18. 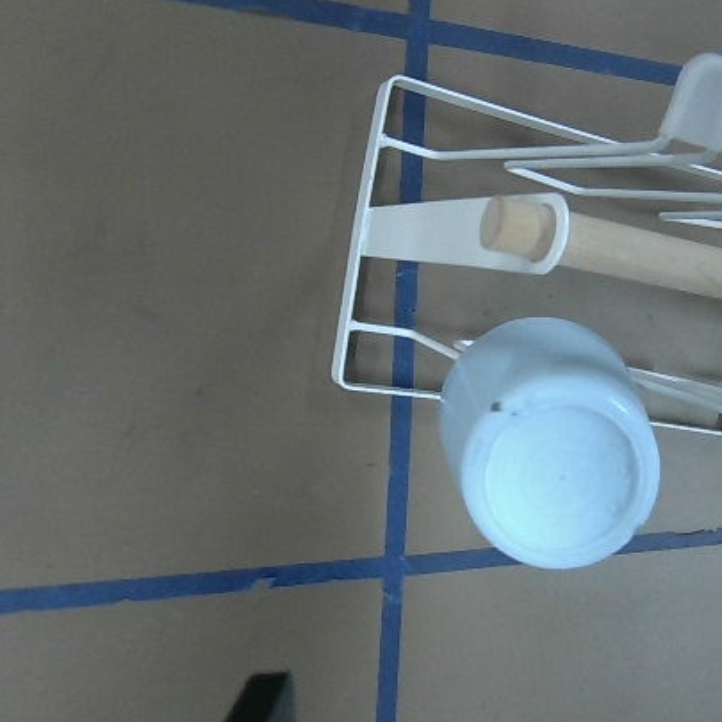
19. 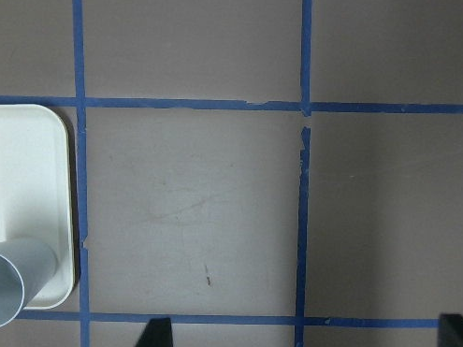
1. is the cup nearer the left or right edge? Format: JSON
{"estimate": "left"}
